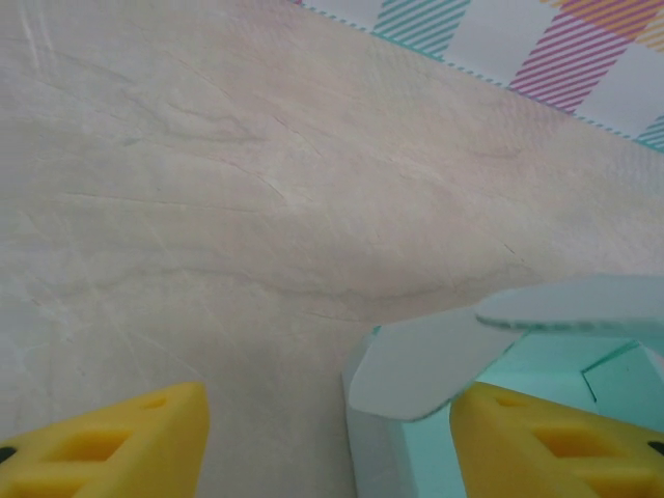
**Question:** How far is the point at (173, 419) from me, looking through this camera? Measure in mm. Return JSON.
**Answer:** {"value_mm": 75}

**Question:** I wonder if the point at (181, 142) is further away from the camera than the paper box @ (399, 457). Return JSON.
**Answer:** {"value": true}

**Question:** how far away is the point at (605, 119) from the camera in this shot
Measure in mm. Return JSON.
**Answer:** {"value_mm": 488}

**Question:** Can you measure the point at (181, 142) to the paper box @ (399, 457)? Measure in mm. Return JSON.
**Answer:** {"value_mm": 218}

